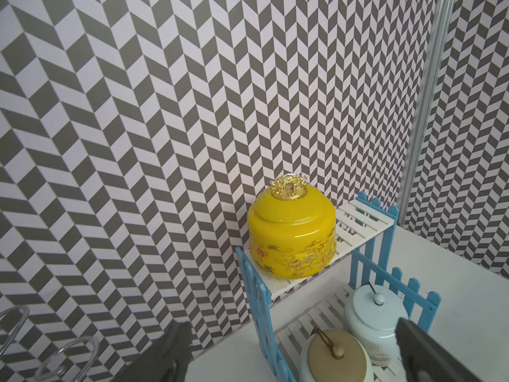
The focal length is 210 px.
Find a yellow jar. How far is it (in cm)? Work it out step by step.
Position in the image: (290, 215)
Opposite edges: (249, 227), (335, 224)
Span in the image = √((335 - 249)² + (227 - 224)²) = 86 px
True span ≈ 11.5 cm
Depth = focal length · true span / span in the image = 210 · 11.5 / 86 = 28.1 cm
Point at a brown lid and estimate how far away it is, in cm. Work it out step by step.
Position in the image: (329, 369)
Opposite edges: (308, 355), (364, 355)
Span in the image = 364 - 308 = 56 px
True span ≈ 9.5 cm
Depth = focal length · true span / span in the image = 210 · 9.5 / 56 = 35.6 cm
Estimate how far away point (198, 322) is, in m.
0.483
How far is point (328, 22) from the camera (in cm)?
41.5
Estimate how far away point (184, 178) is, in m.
0.362
